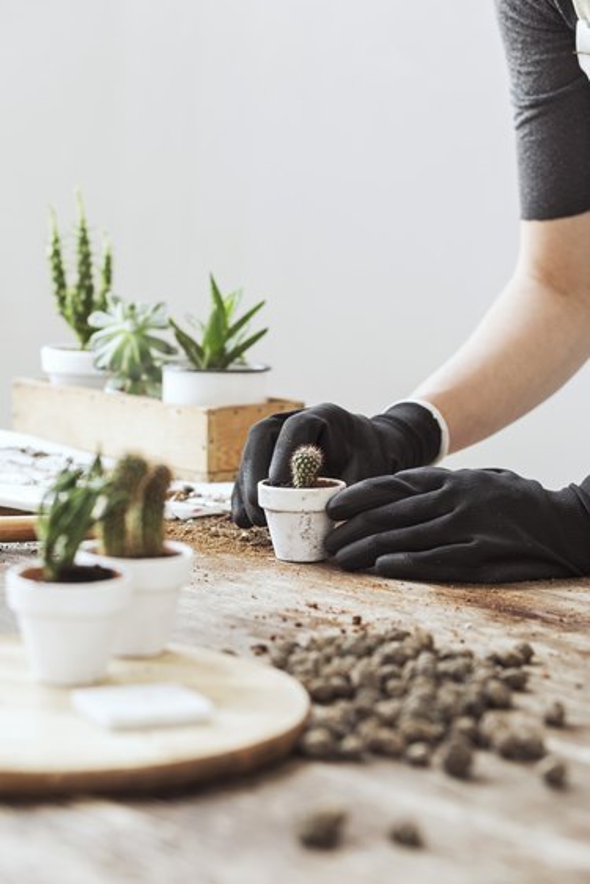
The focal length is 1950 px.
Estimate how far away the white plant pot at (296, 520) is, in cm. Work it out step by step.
Opposite edges: (257, 487), (344, 487)
Physical span ≈ 5.8 cm
Apparent span = 344 − 257 = 87 px
Depth = focal length × physical span / apparent span = 1950 × 5.8 / 87 = 130.0 cm
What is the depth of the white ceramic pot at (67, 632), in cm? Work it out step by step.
Opposite edges: (6, 598), (128, 598)
Physical span ≈ 5.9 cm
Apparent span = 128 − 6 = 122 px
Depth = focal length × physical span / apparent span = 1950 × 5.9 / 122 = 94.3 cm
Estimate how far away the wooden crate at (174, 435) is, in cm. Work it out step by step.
Opposite edges: (12, 385), (302, 407)
Physical span ≈ 28.6 cm
Apparent span = √((302 − 12)² + (407 − 385)²) = 291 px
Depth = focal length × physical span / apparent span = 1950 × 28.6 / 291 = 191.6 cm
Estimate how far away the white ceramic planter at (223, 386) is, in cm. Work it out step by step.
Opposite edges: (161, 386), (268, 387)
Physical span ≈ 10.3 cm
Apparent span = √((268 − 161)² + (387 − 386)²) = 107 px
Depth = focal length × physical span / apparent span = 1950 × 10.3 / 107 = 187.7 cm
